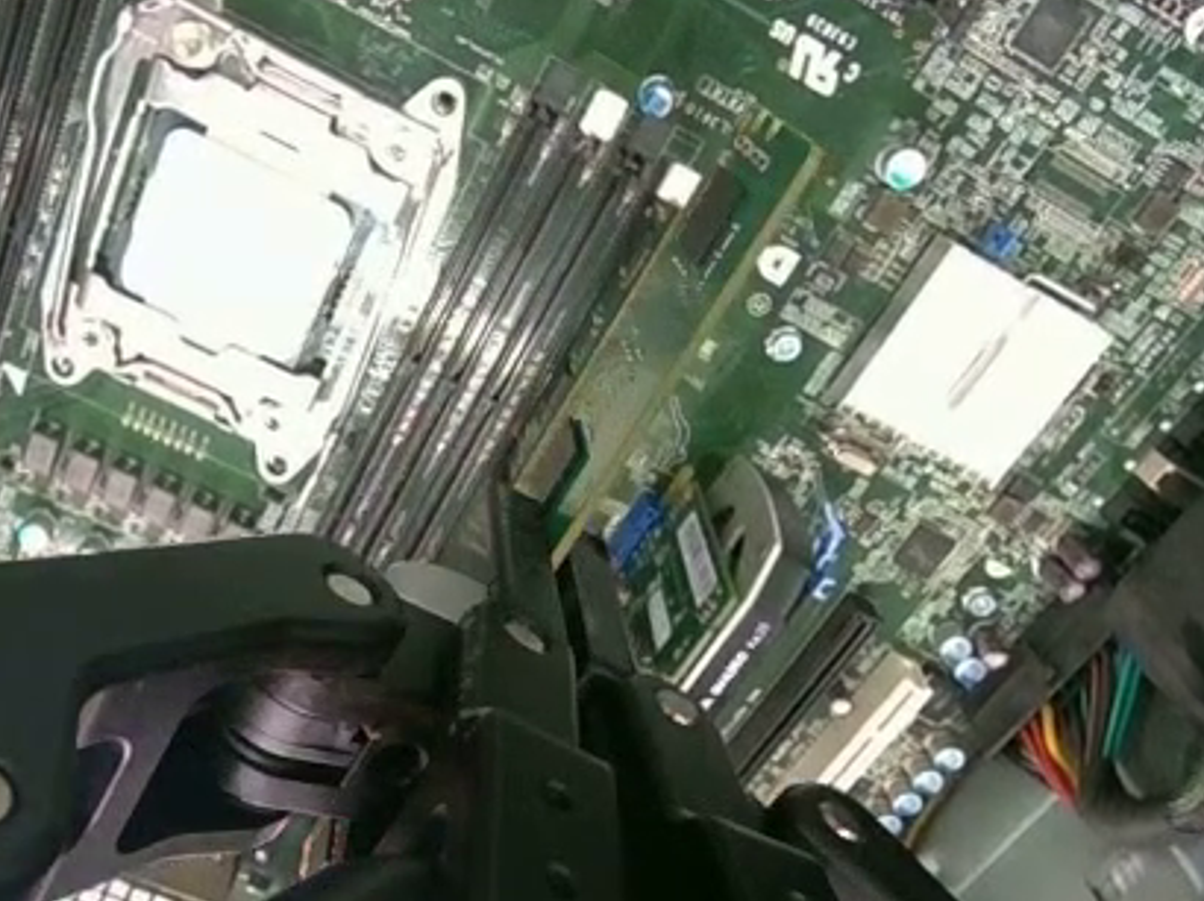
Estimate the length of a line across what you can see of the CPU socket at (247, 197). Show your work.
True span ≈ 8.2 cm
Edge pixels: (153, 392), (311, 67)
Apparent span = √((311 - 153)² + (392 - 67)²) = 361 px
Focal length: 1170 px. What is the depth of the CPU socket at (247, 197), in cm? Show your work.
Distance = focal length × true span / apparent span = 1170 × 8.2 / 361 = 26.6 cm
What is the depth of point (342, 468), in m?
0.290
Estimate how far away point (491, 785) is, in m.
0.093
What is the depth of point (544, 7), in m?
0.235
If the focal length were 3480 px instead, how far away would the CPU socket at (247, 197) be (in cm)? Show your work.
Distance = focal length × true span / apparent span = 3480 × 8.2 / 361 = 79.0 cm
